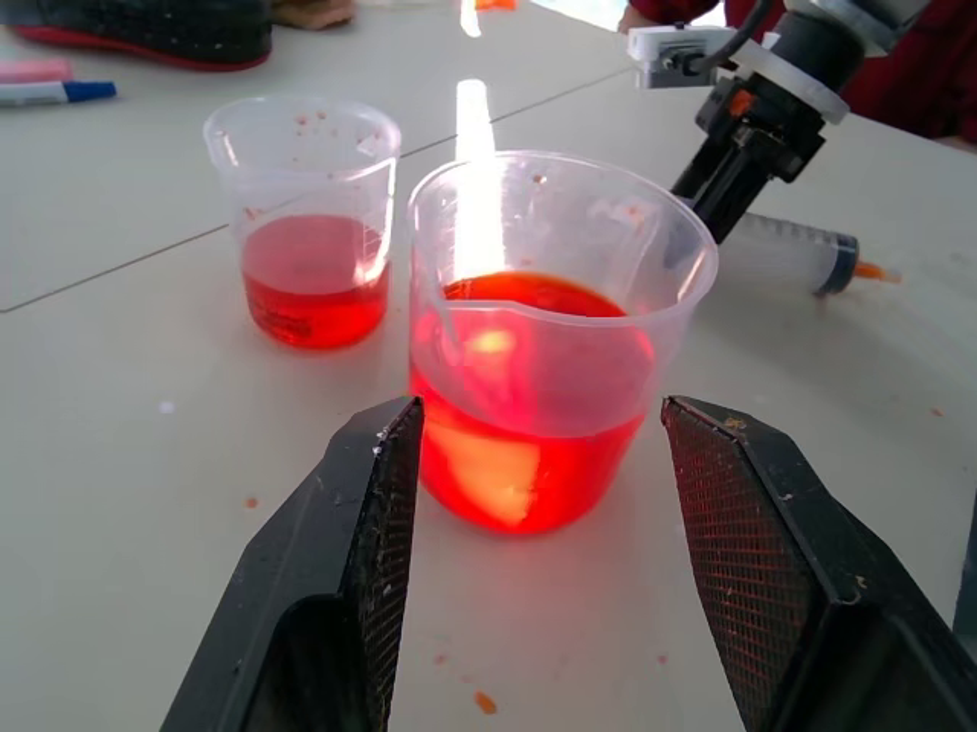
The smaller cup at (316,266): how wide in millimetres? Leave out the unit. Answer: 64
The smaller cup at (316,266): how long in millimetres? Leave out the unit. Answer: 109
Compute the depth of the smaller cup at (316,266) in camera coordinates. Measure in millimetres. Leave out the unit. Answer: 249
